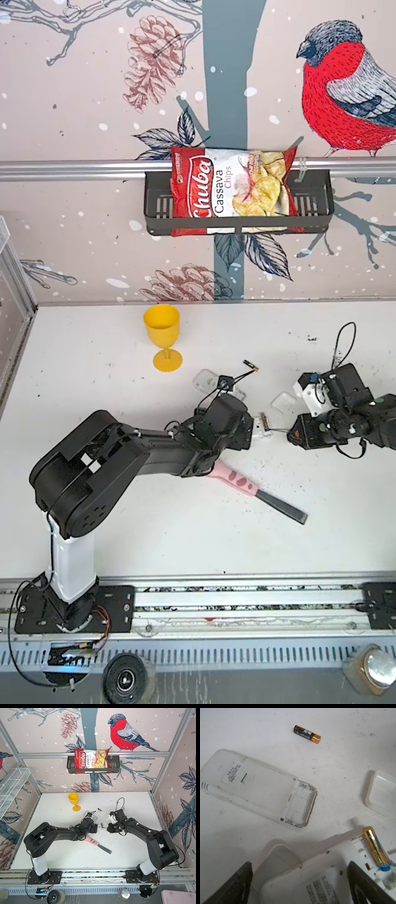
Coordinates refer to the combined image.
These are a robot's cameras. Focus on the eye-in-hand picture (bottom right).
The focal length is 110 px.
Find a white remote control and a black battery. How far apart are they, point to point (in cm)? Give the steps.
White remote control: at (314, 879), depth ≈ 9.4 cm
Black battery: at (306, 734), depth ≈ 16.6 cm
Offset in the image plane ≈ 15.8 cm
Depth offset = 16.6 - 9.4 = 7.2 cm
Distance = √(offset in the image plane² + depth offset²) = √(15.8² + 7.2²) = 17.4 cm
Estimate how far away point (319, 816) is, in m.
0.130
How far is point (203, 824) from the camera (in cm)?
11.6
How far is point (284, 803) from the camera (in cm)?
11.6
